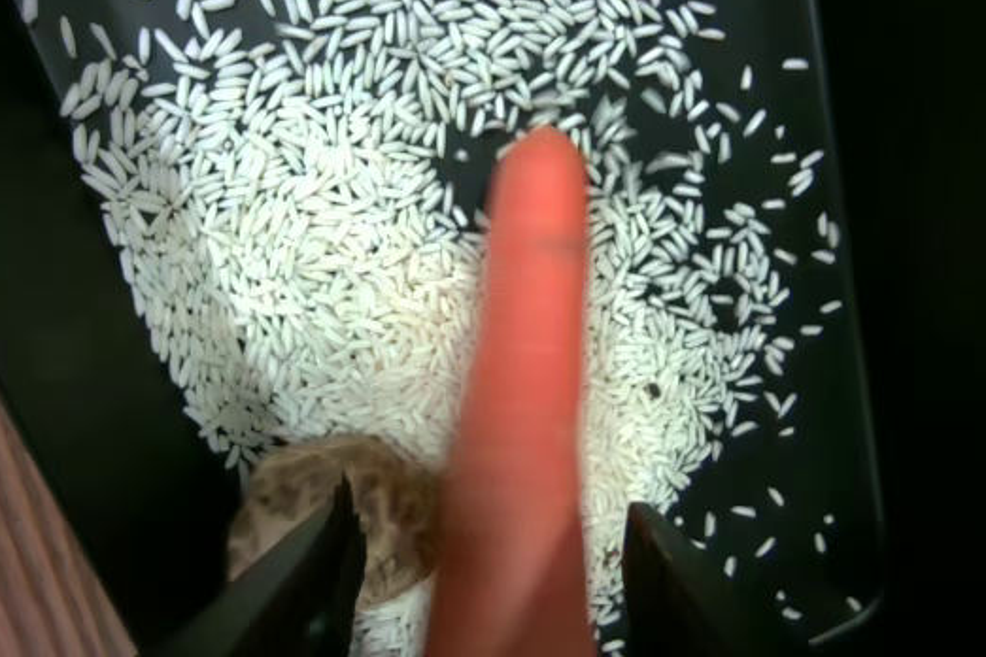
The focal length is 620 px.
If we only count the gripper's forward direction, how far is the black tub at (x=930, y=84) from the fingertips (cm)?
Estimated 6.8 centimeters.

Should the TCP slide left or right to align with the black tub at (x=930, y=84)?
Easy: right.

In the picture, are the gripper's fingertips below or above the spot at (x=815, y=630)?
The gripper's fingertips appear above the spot at (x=815, y=630) in the picture.

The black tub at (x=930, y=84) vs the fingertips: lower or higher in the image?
In the image, the black tub at (x=930, y=84) appears higher than the fingertips.

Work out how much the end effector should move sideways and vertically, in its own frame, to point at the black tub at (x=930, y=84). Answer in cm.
You'd move 9.5 centimeters right and 6.0 centimeters up.

